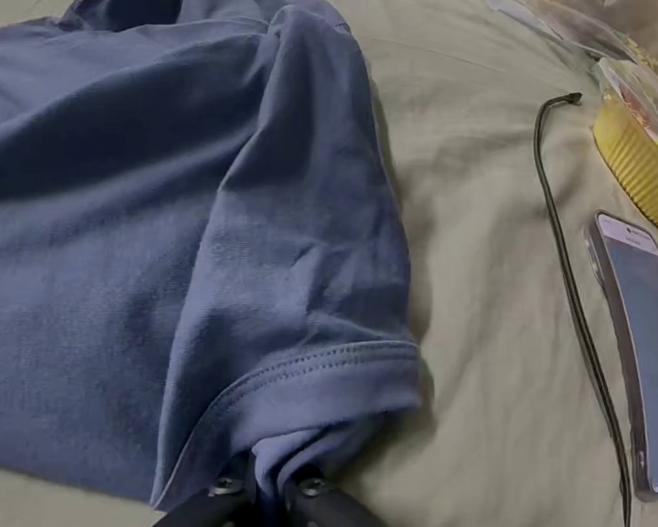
By my estimate, pixel (64, 510) is 3 inches from the camera.
When the shirt located at (50, 208) and pixel (325, 93) are compared by distance to the camera, the closer is the shirt located at (50, 208).
The range from the camera to pixel (388, 305) is 5 inches.
Of the two, pixel (388, 422) and pixel (538, 229), the farther is pixel (538, 229).
Pixel (250, 385) has a depth from the camera of 4 inches.
